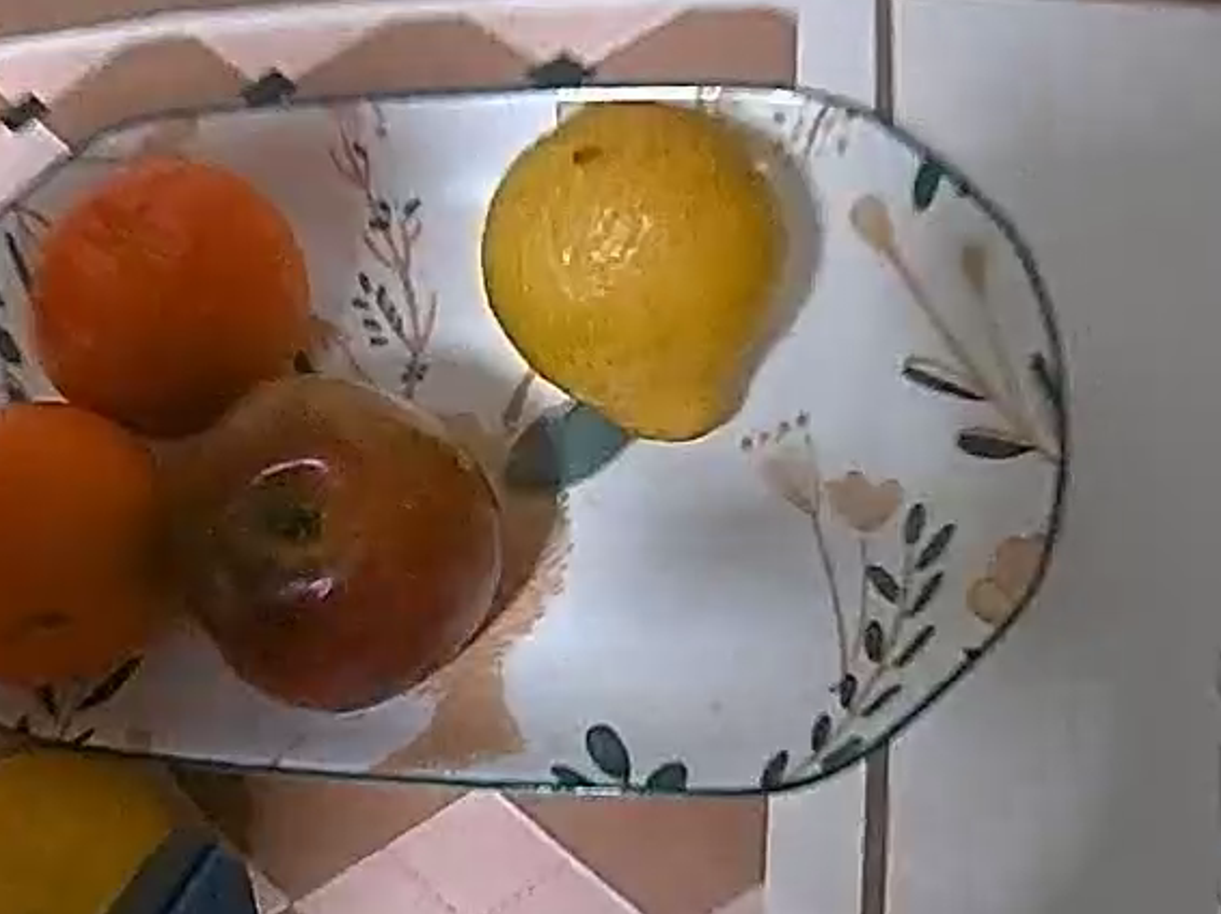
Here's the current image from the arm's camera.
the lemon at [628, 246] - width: 6 centimetres
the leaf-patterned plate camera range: 28 centimetres
